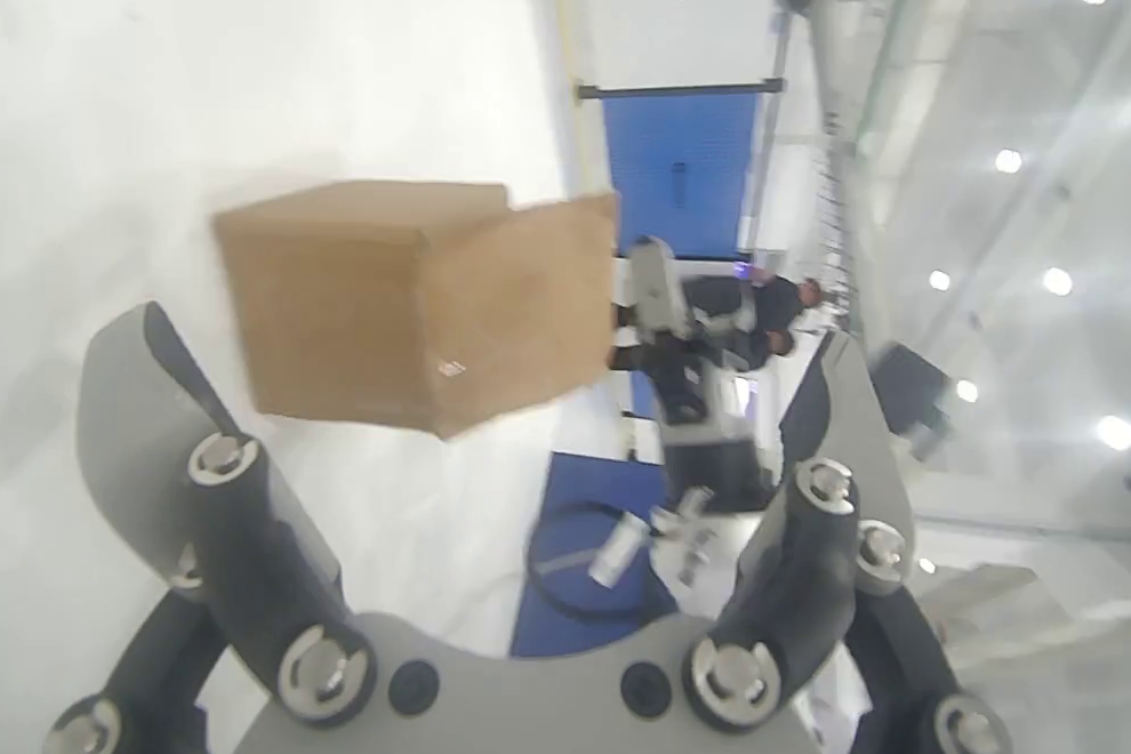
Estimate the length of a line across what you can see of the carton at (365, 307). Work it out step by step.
Actual span ~ 14.2 cm
Edges: (232, 304), (613, 315)
Span in pixels = sqrt((613 - 232)**2 + (315 - 304)**2) = 381 px
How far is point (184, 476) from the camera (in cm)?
8.2
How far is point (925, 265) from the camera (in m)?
5.63
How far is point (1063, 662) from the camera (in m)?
4.57
